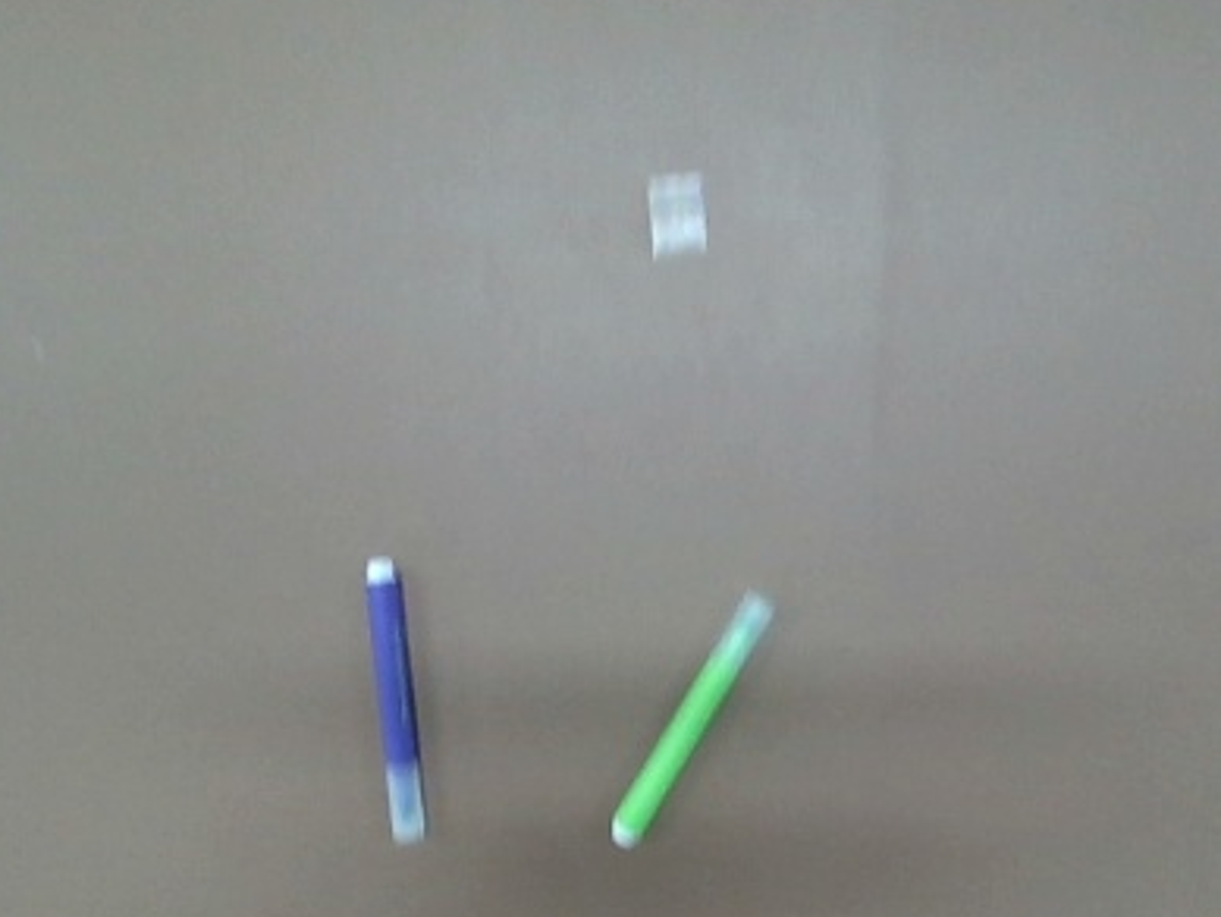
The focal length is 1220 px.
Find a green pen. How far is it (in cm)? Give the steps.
Pixel: (710, 686)
Endpoints: (619, 842), (763, 599)
Size in the image = √((763 − 619)² + (842 − 599)²) = 282 px
Actual size ≈ 13.6 cm
Distance from the camera = focal length × actual size ÷ size in the image = 1220 × 13.6 ÷ 282 = 58.8 cm
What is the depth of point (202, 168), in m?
0.545
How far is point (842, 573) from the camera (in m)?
0.563
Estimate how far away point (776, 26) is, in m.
0.523
